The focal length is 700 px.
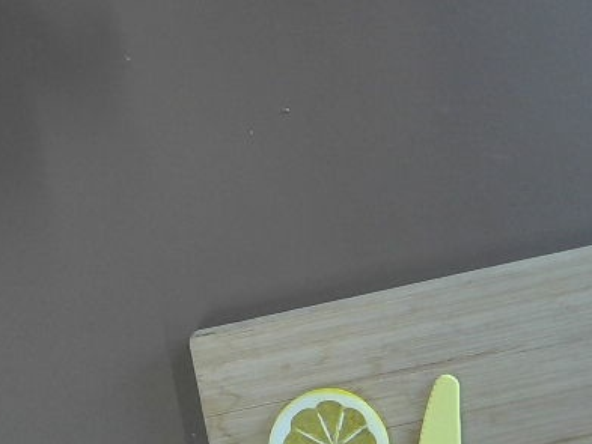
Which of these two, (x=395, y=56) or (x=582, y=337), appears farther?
(x=395, y=56)

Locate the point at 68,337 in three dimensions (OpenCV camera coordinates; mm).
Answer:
(-118, 60, 360)

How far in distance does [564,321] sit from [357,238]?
106 mm

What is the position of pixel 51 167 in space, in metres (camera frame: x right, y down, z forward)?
(-0.131, -0.029, 0.367)

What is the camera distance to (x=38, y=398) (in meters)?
0.36

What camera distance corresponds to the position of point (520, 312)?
1.161ft

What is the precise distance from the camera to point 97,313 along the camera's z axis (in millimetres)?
361

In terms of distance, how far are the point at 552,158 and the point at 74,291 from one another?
0.26 meters

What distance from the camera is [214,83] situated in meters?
0.37

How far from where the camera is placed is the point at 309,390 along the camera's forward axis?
0.35m

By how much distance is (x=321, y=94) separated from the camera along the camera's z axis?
1.230 feet

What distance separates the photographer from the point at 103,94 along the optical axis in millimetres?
371

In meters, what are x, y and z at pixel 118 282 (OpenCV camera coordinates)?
(-0.093, 0.032, 0.363)

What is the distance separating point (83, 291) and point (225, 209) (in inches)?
3.36

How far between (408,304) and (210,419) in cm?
11.2

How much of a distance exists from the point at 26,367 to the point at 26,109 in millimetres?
138

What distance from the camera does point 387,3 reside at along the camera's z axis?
38.0 centimetres

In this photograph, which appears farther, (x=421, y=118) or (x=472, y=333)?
(x=421, y=118)

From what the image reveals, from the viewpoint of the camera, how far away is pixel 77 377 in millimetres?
358

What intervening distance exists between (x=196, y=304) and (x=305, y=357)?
0.06 m
